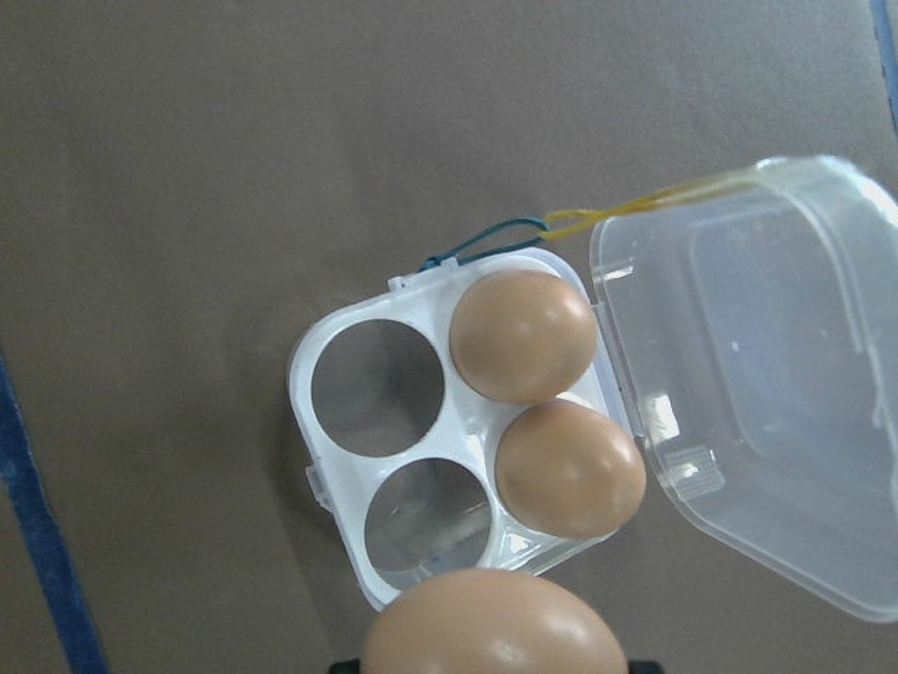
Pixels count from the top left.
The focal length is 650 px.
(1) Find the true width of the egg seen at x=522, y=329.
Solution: About 44 mm, judging by the image.
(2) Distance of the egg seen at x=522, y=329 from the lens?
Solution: 189 mm.
